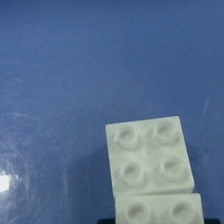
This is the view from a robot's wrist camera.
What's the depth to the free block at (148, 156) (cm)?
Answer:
15.9
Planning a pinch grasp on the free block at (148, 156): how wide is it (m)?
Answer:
0.031
